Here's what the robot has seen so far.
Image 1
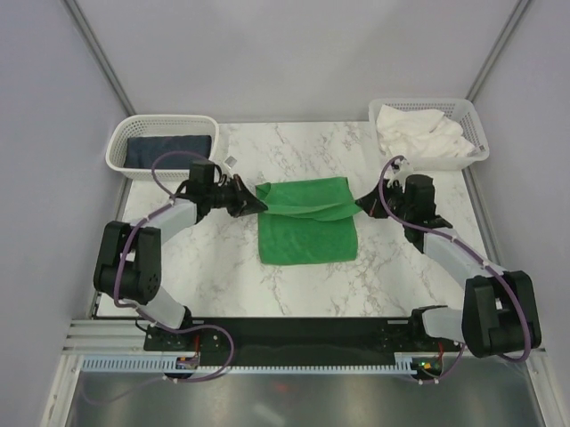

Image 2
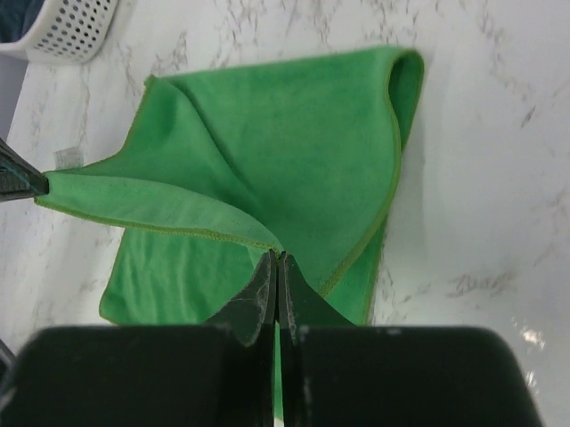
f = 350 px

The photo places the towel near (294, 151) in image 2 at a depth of 11.4 inches.
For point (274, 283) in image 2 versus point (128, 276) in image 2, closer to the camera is point (274, 283) in image 2.
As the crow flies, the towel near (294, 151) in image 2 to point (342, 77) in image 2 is 2.7 inches.
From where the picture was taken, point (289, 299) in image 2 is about 3.7 inches away.
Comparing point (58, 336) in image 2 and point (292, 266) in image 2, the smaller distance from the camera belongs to point (58, 336) in image 2.
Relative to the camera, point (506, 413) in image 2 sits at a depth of 1.1 inches.
